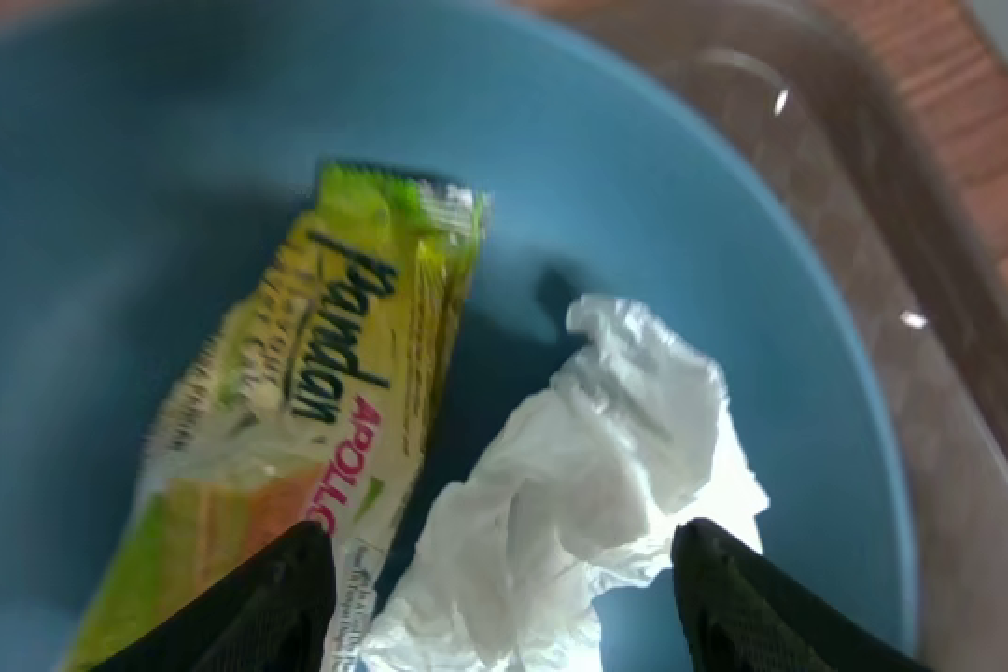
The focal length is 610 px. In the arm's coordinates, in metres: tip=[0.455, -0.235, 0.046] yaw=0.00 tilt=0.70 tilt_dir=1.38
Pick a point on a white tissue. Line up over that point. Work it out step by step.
White tissue: pixel (613, 460)
Spot straight below the gripper: (478, 541)
Gap right in the picture ~ 0.023 m
Gap up in the picture ~ 0.015 m
Picture right, in the arm's axes = (cos(yaw), sin(yaw)) = (cos(0.00), sin(0.00)) = (1.000, 0.000)
Picture up, in the arm's axes = (-sin(yaw), cos(yaw)) = (0.000, 1.000)
Move = gap right * picture right + gap up * picture up = 0.023 * (1.000, 0.000) + 0.015 * (0.000, 1.000) = (0.023, 0.015) m
Goal = tip + move = (0.455, -0.235) + (0.023, 0.015) = (0.478, -0.220) m
Distance to move = sqrt(0.023**2 + 0.015**2) = 0.027 m
Already lined up (within 0.02 m)? 0.027 >= 0.02, so no
